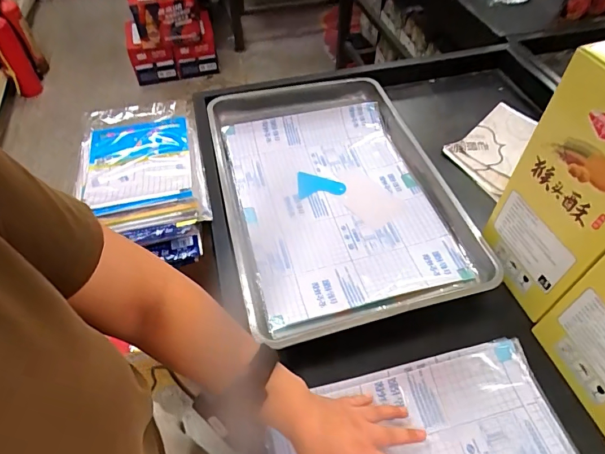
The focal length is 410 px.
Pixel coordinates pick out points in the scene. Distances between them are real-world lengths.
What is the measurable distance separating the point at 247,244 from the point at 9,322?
49.5 centimetres

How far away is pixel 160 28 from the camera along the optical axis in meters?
1.859

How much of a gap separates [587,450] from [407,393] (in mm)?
262

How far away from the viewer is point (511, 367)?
54.5 cm

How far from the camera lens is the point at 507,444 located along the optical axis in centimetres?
49.6

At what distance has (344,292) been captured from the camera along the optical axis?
65.9 centimetres

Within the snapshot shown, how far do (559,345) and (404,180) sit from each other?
372 millimetres

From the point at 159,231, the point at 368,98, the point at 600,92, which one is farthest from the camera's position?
the point at 368,98

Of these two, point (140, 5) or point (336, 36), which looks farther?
point (336, 36)

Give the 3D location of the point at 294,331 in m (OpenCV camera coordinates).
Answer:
(-0.011, 0.155, 0.615)

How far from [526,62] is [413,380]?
833 mm

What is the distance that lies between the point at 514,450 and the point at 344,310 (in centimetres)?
27.3

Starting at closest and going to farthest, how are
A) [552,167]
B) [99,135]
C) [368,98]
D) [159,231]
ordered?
[552,167], [159,231], [99,135], [368,98]

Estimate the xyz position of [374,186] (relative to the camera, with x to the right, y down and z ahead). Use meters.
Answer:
(0.139, -0.078, 0.795)

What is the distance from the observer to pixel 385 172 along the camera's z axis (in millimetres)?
802

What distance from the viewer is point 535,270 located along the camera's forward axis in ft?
1.919

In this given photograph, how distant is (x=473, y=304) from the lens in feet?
2.134

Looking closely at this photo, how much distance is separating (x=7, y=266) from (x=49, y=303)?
30mm

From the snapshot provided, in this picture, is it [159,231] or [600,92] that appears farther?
[159,231]

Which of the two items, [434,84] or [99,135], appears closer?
[99,135]

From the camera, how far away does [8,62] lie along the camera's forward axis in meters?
1.824

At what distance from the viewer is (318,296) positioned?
0.659m

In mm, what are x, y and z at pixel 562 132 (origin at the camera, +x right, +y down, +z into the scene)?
(296, -107, 467)
